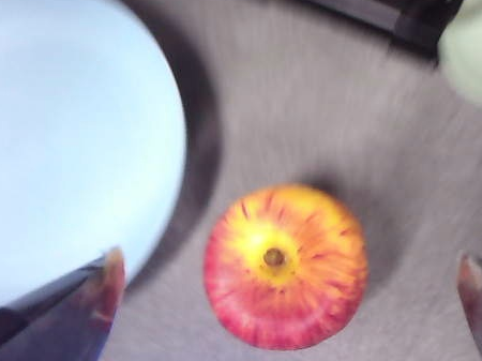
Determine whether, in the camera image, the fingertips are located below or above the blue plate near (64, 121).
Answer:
In the camera image, the fingertips are below the blue plate near (64, 121).
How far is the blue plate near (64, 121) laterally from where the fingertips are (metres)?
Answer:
The side-to-side move that centers the gripper on the blue plate near (64, 121) is 0.13 metres left.
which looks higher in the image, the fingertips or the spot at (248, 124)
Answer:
The spot at (248, 124) is higher in the image.
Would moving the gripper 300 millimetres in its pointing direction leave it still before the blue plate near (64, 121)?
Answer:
no
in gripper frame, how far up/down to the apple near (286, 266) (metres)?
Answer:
For the arm to point straight at the apple near (286, 266), its up/down shift in the gripper frame is 0.03 metres down.
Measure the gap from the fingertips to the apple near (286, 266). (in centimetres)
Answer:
The gap from the gripper tips to the apple near (286, 266) is around 6 centimetres.
